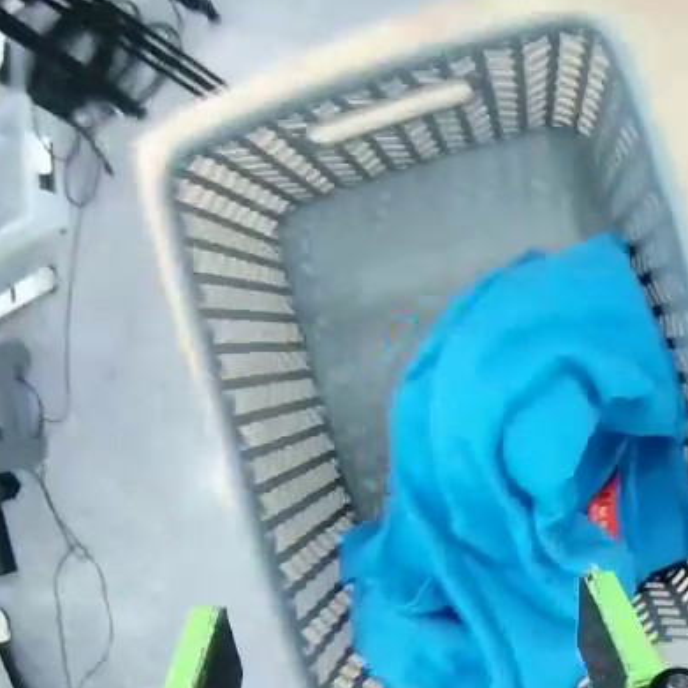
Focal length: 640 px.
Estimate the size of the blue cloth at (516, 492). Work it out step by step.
Physical span ≈ 21.2 cm
Edge pixels: (366, 660), (659, 334)
Span in pixels = √((659 − 366)² + (660 − 334)²) = 438 px
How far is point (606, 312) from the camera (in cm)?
28.3
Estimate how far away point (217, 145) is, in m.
0.277
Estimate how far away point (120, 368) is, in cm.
141.6
